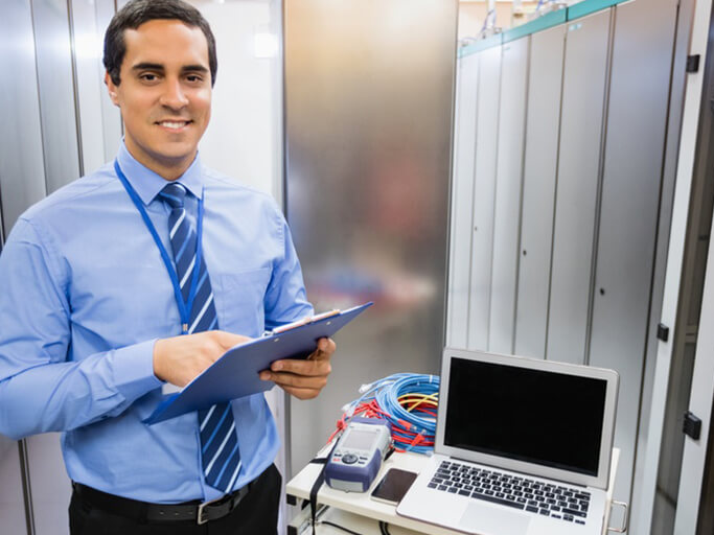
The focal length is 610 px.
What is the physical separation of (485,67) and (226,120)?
2.24 m

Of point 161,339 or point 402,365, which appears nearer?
point 161,339

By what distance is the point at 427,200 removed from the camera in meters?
2.51

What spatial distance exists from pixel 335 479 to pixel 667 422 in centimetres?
133

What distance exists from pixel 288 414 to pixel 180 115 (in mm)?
1660

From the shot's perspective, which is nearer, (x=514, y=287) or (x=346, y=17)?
(x=346, y=17)

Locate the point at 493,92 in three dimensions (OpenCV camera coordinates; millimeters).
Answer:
(892, -1151, 4103)

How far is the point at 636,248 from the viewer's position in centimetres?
261

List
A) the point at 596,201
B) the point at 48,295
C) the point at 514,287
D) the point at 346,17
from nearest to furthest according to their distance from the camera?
the point at 48,295
the point at 346,17
the point at 596,201
the point at 514,287

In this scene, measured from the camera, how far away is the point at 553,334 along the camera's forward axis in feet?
10.9

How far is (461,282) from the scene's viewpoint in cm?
470

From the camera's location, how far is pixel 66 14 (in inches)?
119

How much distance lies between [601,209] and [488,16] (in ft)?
7.89

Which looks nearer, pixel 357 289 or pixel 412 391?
pixel 412 391

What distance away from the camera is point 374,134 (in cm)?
241

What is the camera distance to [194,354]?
40.7 inches

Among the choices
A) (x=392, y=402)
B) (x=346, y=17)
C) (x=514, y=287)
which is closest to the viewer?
(x=392, y=402)

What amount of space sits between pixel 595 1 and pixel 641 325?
57.3 inches

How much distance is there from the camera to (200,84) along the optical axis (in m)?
1.22

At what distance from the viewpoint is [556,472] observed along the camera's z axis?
1.53 metres

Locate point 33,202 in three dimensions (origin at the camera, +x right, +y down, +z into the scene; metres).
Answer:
(-1.51, -0.31, 2.75)

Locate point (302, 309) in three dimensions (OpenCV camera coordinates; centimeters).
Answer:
(-14, 10, 150)

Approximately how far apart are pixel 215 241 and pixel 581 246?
7.27ft
